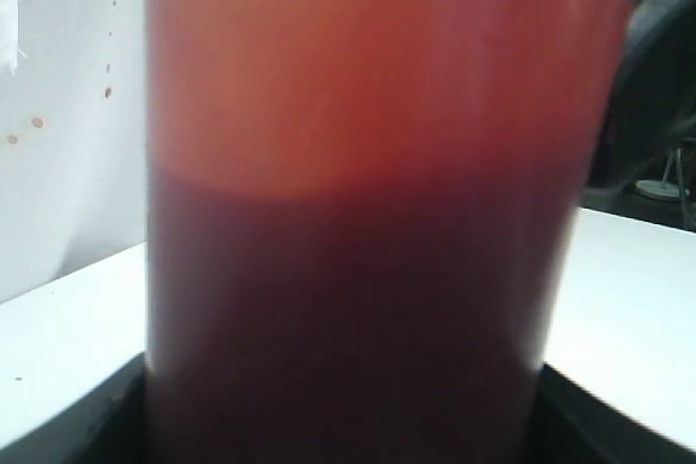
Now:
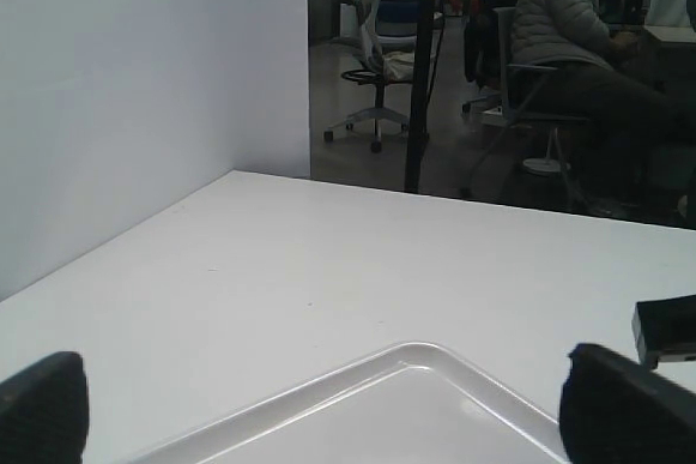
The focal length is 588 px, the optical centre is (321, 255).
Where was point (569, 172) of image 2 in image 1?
[688, 198]
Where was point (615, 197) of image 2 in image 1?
out of view
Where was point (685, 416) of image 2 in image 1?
on the gripper
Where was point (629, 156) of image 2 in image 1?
out of view
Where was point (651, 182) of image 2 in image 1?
out of view
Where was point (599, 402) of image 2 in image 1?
on the gripper
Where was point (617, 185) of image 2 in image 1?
out of view
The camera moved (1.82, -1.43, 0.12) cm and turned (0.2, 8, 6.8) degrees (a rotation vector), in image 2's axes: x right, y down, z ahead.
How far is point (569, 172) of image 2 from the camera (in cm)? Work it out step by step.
Same point in image 1: (688, 198)
Lens distortion: small
Corrected for the turn = (688, 198) rotated by (-0.2, -8, -6.8) degrees = (574, 169)
Disparity in x = 574 - 569 = 5 px, too small to triangulate
Depth ~ 268.2 cm
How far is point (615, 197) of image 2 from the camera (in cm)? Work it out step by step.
Same point in image 1: out of view, so can't triangulate
Depth ~ 261.9 cm
